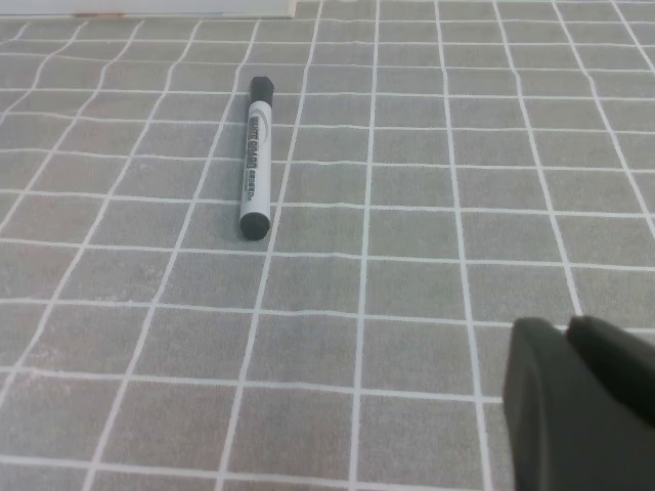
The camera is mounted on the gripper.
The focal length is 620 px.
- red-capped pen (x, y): Not in the image
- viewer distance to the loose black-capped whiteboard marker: 347 mm
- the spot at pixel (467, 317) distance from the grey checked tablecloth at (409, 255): 46 mm
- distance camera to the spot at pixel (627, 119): 390 mm
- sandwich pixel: Not in view
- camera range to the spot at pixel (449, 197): 340 mm
